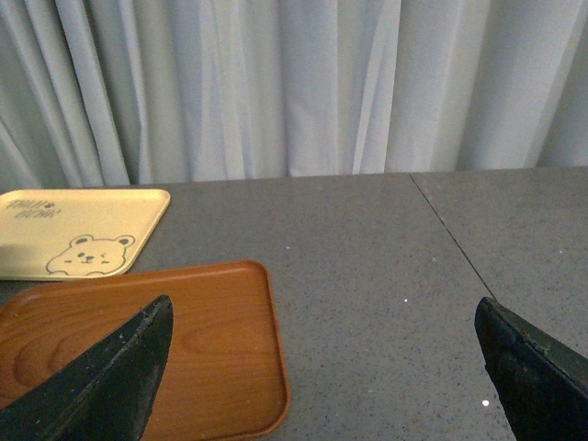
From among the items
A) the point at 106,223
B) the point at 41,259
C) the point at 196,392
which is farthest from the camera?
the point at 106,223

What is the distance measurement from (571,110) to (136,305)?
799mm

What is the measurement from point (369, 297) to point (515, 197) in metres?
0.383

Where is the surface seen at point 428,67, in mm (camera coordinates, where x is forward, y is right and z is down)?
(588, 217, -255)

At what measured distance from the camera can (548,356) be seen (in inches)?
2.93

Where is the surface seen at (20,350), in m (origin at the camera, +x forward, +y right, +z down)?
(0.379, -0.286, 0.131)

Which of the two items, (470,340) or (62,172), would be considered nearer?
(470,340)

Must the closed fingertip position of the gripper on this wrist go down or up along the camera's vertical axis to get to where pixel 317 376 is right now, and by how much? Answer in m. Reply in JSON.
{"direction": "down", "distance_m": 0.123}

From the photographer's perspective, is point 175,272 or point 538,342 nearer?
point 538,342

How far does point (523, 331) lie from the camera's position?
0.082 metres

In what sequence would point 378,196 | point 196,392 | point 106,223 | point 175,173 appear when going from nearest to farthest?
point 196,392 → point 106,223 → point 378,196 → point 175,173

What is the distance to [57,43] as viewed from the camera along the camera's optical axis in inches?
21.56

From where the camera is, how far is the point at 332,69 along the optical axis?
568 millimetres

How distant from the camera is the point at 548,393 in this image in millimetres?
74

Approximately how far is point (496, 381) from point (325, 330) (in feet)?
1.035

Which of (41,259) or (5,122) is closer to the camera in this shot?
(41,259)

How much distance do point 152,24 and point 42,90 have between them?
0.683 feet

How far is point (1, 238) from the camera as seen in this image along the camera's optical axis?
547mm

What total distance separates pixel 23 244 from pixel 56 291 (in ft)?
0.469

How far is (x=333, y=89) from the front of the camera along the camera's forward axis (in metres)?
0.587

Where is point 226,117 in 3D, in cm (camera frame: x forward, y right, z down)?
(61.9, -11.5, -18.2)

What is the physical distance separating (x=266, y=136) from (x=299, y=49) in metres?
0.162

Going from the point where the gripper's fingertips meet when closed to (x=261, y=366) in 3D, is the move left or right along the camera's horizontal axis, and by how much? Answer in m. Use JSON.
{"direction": "left", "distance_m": 0.040}

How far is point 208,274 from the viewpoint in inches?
18.56

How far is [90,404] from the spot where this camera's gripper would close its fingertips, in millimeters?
58

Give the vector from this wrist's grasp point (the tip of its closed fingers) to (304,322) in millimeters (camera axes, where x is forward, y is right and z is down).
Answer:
(304, 3, 86)

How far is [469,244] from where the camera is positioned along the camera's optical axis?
1.706 ft
